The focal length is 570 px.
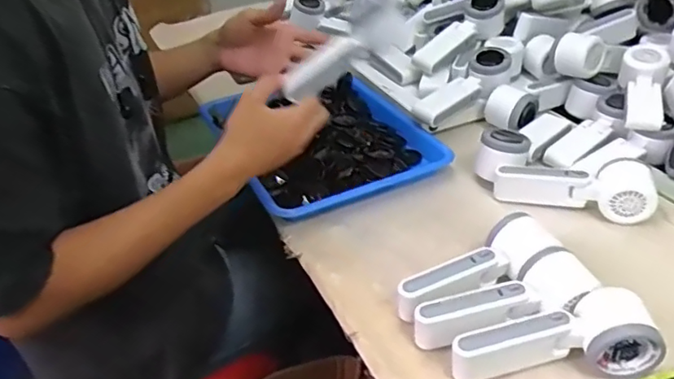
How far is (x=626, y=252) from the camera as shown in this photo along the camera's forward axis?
23.59 inches

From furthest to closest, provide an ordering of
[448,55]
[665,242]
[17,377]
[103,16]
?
[17,377], [448,55], [103,16], [665,242]

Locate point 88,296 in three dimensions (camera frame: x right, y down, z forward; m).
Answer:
(-0.243, 0.105, 0.554)

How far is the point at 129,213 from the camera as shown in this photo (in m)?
0.552

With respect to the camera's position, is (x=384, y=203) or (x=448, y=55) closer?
(x=384, y=203)

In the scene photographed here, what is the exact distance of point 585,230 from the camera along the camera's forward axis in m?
0.625

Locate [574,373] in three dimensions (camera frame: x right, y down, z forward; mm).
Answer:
(198, 154, 472)

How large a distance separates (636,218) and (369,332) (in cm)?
32.4

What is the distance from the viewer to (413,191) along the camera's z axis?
69.4 centimetres

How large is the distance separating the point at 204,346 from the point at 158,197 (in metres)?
0.272

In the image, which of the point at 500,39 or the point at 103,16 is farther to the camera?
the point at 500,39

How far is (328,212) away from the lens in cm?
66.2

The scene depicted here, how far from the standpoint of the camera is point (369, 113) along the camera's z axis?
884 mm

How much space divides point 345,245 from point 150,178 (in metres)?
0.322

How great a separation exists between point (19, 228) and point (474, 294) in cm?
39.0

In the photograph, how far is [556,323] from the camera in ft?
1.530

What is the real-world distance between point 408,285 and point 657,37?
649 mm

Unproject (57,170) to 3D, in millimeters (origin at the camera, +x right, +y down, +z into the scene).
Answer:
(-279, -19, 565)

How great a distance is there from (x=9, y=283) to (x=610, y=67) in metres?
0.820

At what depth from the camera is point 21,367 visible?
116.9 centimetres

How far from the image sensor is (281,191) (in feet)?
2.286

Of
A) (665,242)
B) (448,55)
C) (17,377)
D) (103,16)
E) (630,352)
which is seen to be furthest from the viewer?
(17,377)

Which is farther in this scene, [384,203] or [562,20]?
[562,20]
